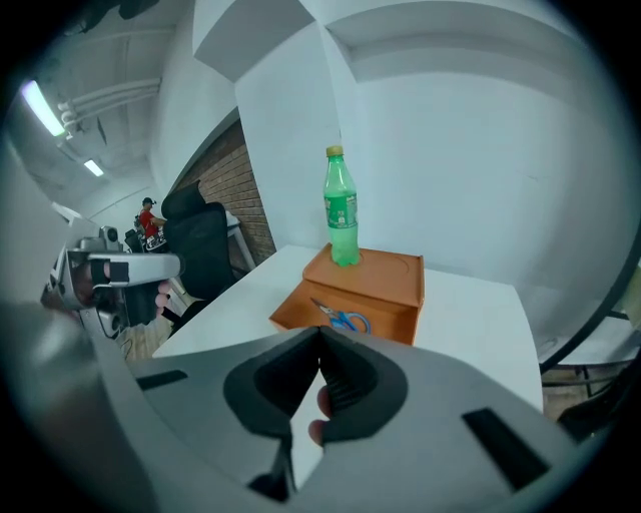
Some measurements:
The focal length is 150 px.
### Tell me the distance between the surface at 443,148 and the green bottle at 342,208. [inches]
16.2

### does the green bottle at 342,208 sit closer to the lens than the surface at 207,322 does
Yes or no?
yes

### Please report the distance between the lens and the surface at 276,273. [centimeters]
47.2

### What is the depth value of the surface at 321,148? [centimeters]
35.5

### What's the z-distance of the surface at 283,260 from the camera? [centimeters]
53.3

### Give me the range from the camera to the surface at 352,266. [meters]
0.329

